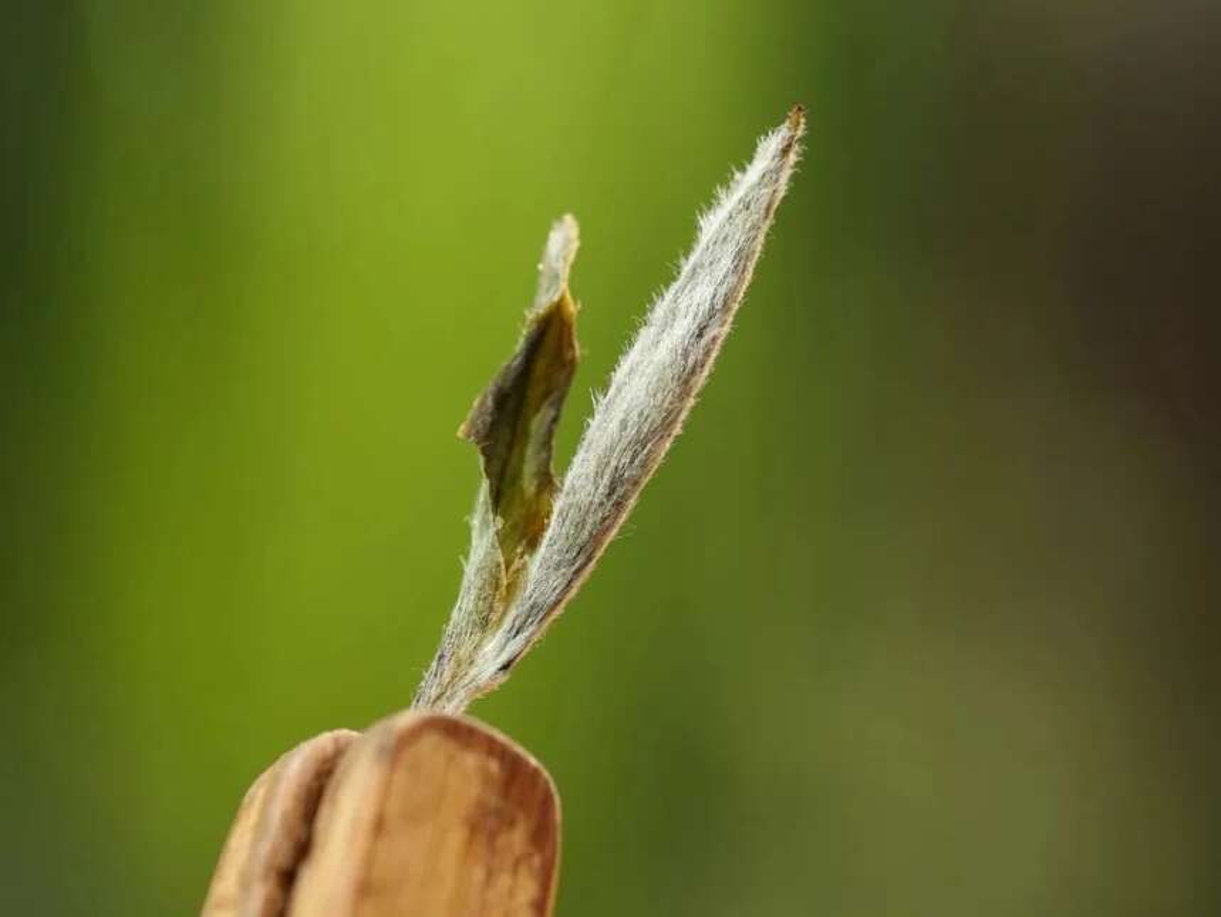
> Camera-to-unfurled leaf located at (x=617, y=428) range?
approx. 3.4 inches
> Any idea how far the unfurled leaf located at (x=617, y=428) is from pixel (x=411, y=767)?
approx. 0.7 inches
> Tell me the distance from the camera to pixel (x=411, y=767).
approx. 3.0 inches
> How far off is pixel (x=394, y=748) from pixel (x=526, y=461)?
approx. 0.8 inches
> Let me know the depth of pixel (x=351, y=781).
approx. 3.0 inches
